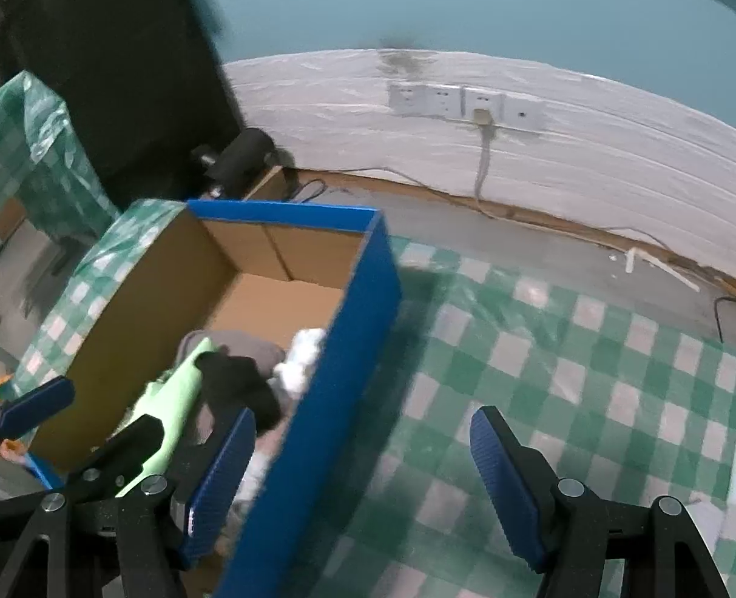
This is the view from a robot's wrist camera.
How far back from the lens is the spot at pixel 57,304 (m)?
=> 0.45 metres
How much further from the lens than the spot at pixel 366,466 is the spot at pixel 475,126 (m)?
=> 0.48 metres
Next, the distance between the spot at pixel 529,315 and the spot at pixel 475,126. (Unit: m)
=> 0.59 metres
Where along the depth axis is the spot at pixel 452,309, counting from the camera (m)?
=> 0.32 metres
Is it the case that the spot at pixel 449,450 is closer to the camera than the spot at pixel 612,160? Yes or no?
=> yes
